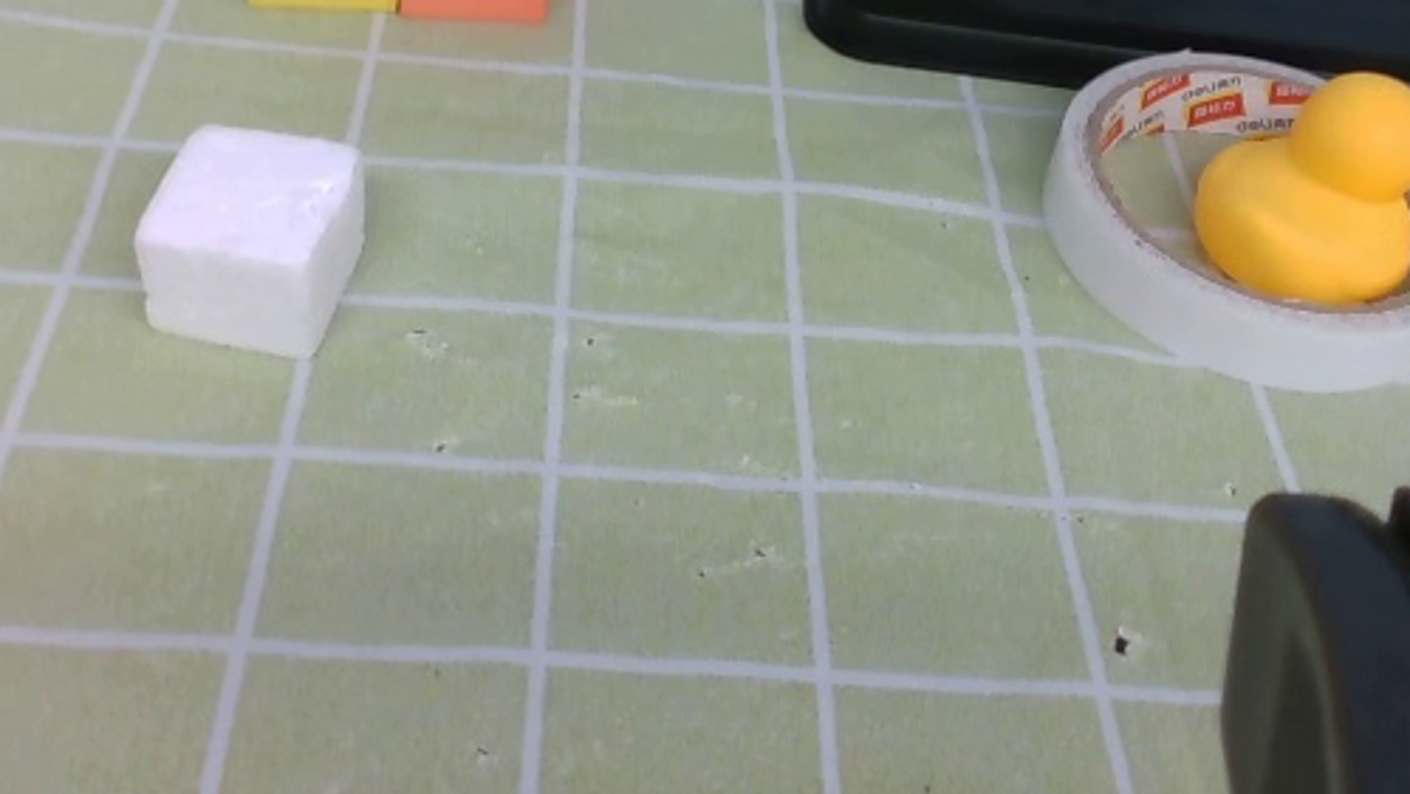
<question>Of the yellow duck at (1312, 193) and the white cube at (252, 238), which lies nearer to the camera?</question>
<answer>the white cube</answer>
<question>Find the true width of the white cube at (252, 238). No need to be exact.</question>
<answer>5 cm</answer>
